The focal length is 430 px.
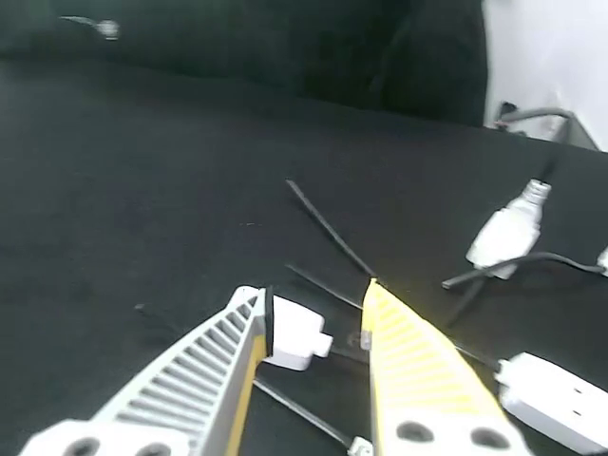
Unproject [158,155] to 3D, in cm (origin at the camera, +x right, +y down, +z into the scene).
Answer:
(-10.7, -5.3, 34.0)

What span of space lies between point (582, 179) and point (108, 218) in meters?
0.401

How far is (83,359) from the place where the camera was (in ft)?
0.720

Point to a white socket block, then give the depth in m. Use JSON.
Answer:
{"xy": [290, 335], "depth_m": 0.222}

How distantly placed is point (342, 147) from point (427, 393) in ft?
1.020

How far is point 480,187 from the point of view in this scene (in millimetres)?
363

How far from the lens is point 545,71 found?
1.313 m

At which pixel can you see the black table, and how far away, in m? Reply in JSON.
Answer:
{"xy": [143, 190], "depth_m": 0.311}

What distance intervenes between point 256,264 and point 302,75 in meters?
0.250

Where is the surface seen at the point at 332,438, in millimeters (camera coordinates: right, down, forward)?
(19, 103, 207)

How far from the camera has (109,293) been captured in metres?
0.248

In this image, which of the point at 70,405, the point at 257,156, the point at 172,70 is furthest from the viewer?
the point at 172,70

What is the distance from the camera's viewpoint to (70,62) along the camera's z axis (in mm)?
426

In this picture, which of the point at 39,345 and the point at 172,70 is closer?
the point at 39,345

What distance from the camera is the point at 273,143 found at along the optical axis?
370 millimetres

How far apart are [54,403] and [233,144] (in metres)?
0.227

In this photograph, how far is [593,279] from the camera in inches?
11.97

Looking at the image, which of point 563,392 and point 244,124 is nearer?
point 563,392

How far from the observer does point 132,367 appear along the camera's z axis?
0.220 meters
